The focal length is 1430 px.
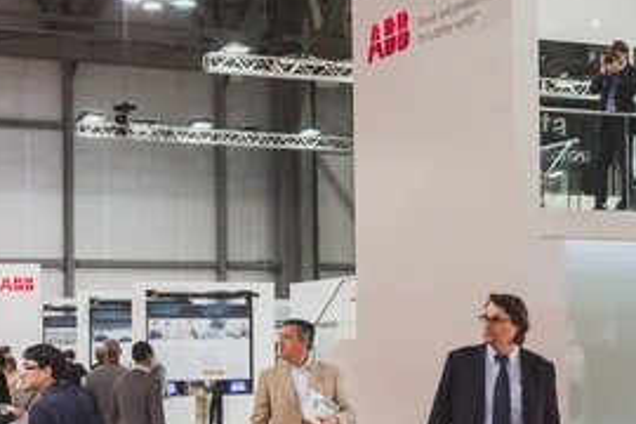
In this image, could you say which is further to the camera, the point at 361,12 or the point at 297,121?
the point at 297,121

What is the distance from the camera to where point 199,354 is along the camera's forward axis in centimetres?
1709

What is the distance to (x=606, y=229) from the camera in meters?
10.9

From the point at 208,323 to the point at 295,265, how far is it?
24.1 feet

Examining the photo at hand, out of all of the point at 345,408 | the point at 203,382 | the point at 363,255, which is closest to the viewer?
the point at 345,408

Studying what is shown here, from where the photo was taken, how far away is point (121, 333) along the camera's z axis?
18.5 metres

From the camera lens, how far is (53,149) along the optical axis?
23.4m

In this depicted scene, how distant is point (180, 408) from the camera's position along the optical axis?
56.8 ft

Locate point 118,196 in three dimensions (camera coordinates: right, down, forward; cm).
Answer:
(-324, -24, 2377)

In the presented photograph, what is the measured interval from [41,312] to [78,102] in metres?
4.41

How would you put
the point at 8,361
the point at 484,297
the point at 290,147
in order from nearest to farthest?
the point at 8,361
the point at 484,297
the point at 290,147

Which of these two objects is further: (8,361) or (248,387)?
(248,387)

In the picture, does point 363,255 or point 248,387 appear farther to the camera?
point 248,387

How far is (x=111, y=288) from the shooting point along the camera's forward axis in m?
23.8

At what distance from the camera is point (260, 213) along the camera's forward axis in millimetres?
24687

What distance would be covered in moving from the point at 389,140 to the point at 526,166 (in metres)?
2.03

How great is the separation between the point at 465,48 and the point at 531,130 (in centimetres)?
100

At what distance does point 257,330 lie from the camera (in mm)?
17452

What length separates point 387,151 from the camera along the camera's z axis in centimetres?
1237

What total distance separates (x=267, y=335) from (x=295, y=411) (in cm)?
1064

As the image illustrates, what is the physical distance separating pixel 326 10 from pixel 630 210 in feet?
36.9

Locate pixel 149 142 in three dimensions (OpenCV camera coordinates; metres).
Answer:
(-2.71, -1.11, 23.49)

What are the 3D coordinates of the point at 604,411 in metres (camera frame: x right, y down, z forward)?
(2.35, 1.63, 11.55)
